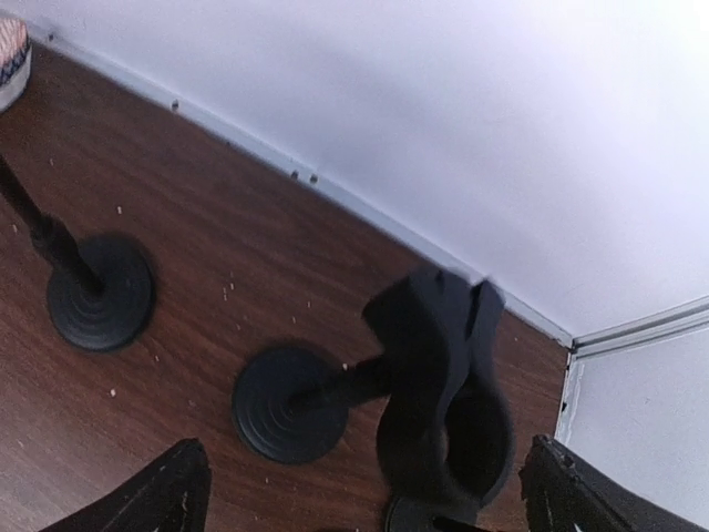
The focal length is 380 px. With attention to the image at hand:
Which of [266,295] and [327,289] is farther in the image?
[327,289]

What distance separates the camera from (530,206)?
14.61 inches

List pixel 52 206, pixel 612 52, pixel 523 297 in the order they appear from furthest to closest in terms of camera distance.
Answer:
pixel 523 297 > pixel 52 206 > pixel 612 52

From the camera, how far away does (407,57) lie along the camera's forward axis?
11.21 inches

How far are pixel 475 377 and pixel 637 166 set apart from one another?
282 mm

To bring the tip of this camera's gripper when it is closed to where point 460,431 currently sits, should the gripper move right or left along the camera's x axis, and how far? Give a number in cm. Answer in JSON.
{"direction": "right", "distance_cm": 4.1}

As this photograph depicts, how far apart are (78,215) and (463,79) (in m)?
0.389

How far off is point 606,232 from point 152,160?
505 mm

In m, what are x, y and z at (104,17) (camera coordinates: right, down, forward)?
(-0.315, -0.304, 0.320)

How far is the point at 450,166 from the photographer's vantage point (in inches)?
14.63

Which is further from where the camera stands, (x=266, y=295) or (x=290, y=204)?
(x=290, y=204)

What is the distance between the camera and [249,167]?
403mm

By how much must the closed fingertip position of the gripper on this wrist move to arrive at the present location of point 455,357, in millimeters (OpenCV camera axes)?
(34, -19, 43)

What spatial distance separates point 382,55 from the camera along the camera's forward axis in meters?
0.292

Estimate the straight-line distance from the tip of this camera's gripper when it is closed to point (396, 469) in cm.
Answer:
5.0

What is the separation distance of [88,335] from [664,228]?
22.50 inches

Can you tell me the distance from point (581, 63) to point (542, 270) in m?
0.282

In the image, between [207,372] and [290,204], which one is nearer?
[207,372]

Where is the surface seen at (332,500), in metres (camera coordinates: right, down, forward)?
(-0.026, 0.228, 0.313)

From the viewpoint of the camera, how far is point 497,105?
0.957ft

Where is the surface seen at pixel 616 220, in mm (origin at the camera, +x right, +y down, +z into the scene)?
(271, -46, 332)

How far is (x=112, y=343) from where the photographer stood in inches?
10.76

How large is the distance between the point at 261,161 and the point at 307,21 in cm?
17.6

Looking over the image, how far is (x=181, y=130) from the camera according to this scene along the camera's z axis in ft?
1.261

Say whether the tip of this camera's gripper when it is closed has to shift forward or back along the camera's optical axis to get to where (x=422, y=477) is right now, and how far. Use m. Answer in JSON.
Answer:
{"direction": "forward", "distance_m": 0.033}

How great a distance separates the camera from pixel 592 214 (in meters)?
0.342

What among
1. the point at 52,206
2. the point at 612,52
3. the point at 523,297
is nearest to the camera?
the point at 612,52
